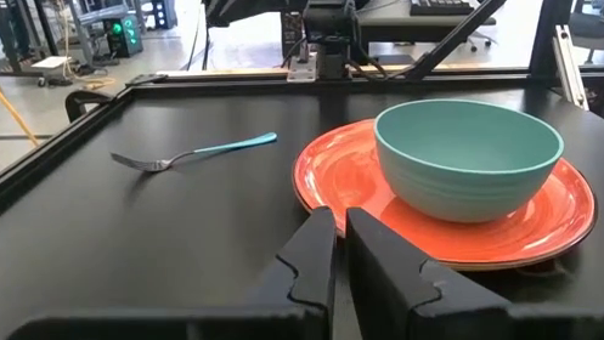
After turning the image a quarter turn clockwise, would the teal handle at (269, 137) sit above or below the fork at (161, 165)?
Below
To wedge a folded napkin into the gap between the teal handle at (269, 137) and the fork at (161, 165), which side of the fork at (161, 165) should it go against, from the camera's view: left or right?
Right
